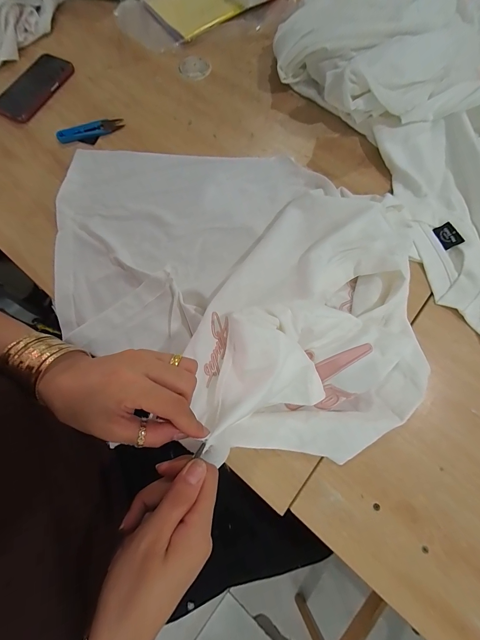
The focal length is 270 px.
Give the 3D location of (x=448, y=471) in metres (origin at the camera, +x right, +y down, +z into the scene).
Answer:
(0.264, 0.186, 0.367)

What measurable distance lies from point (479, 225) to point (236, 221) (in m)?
0.37

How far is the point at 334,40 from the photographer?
1.318 ft

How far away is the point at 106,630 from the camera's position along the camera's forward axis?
0.18 m

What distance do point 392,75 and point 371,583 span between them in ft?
2.23

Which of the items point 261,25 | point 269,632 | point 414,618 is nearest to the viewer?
point 414,618

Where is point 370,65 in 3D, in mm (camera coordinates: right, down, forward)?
(199, -392, 384)

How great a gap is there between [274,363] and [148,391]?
0.12 metres

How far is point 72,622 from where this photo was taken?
0.22 metres

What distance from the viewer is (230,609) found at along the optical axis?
1.02 metres

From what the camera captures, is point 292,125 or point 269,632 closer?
point 292,125

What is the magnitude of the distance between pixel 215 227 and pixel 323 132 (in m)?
0.28

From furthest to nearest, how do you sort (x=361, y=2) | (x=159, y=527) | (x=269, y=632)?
(x=269, y=632)
(x=361, y=2)
(x=159, y=527)

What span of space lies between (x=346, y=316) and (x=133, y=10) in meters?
0.76

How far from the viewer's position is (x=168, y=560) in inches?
7.47

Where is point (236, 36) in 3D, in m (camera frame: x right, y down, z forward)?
(-0.008, -0.597, 0.520)

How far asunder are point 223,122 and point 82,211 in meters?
0.30

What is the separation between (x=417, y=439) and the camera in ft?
1.23

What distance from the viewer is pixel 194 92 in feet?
1.61

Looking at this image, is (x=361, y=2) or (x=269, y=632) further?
(x=269, y=632)

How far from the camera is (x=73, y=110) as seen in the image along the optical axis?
49.7cm

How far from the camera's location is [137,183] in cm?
45.5
